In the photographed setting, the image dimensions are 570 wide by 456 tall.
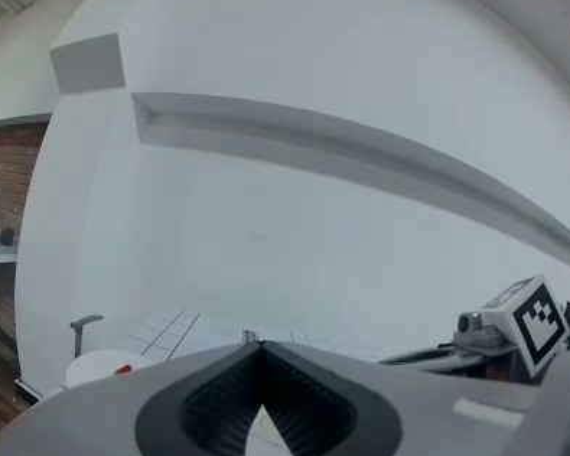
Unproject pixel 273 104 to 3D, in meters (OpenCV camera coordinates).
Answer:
(-0.033, -0.416, 0.679)

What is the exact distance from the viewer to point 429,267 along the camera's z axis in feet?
2.778

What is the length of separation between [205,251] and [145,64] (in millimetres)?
806

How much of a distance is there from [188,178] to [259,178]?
282mm

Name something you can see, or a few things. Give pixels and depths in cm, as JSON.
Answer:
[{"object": "plate", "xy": [90, 370], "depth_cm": 22.2}]

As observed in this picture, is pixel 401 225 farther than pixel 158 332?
Yes

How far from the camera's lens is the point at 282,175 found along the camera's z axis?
0.826 meters

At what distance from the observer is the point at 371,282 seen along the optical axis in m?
0.823

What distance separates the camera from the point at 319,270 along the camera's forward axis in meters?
0.811

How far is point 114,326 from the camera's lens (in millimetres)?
722

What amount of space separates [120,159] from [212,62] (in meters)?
0.508

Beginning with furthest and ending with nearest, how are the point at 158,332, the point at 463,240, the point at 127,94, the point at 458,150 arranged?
the point at 463,240 > the point at 458,150 > the point at 127,94 > the point at 158,332

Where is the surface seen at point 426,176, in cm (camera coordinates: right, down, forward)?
(62.4, -22.8, 87.2)

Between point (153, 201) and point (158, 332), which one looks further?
point (153, 201)

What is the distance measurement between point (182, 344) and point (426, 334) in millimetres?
981

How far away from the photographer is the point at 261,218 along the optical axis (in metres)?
0.809

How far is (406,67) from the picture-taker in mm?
738

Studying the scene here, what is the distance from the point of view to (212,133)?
2.685 ft
